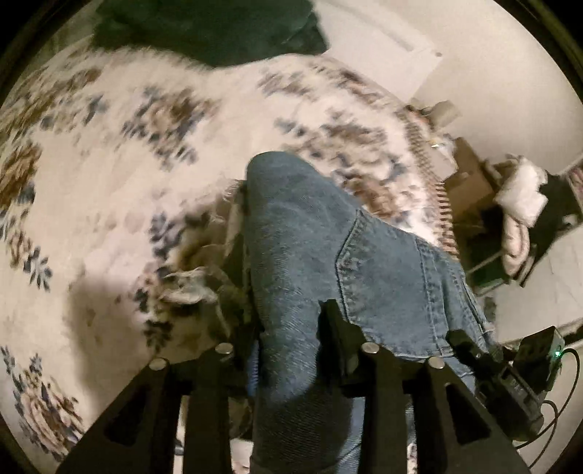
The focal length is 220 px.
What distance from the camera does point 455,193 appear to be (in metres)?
1.245

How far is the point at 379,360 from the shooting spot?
0.068 meters

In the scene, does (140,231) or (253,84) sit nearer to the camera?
(140,231)

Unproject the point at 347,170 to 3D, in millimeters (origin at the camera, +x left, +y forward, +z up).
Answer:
(-115, 441, 158)

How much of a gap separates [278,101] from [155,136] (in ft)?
0.976

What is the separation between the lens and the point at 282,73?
0.519 meters

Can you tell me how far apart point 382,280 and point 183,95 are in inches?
18.24

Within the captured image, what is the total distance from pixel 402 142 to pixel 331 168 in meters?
0.446

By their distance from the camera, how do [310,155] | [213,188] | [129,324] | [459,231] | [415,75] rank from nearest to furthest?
[129,324]
[213,188]
[310,155]
[415,75]
[459,231]

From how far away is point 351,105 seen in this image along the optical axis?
23.88 inches

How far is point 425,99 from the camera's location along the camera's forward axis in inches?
40.74

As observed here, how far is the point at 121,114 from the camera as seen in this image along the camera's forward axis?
0.255 m

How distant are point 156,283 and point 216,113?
1.032 feet

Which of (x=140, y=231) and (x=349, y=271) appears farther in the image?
(x=140, y=231)

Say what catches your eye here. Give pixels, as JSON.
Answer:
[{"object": "blue denim pants", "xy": [328, 263]}, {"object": "green light", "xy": [558, 353]}]

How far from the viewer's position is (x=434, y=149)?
1018 millimetres

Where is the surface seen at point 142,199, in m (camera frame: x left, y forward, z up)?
(0.195, 0.239, 0.060)

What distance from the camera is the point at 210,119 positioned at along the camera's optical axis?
0.336 meters
